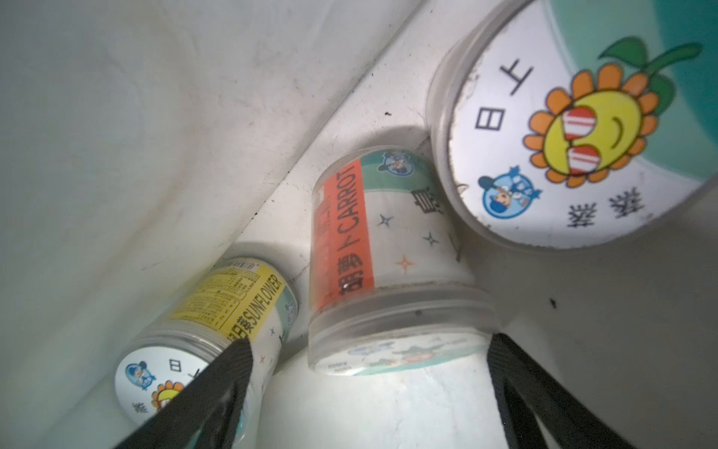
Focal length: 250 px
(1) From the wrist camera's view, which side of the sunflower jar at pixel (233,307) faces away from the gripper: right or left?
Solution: left
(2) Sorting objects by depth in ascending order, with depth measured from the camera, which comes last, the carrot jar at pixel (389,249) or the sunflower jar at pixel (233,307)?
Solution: the sunflower jar
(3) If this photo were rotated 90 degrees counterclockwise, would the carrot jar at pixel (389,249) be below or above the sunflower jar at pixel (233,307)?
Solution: above
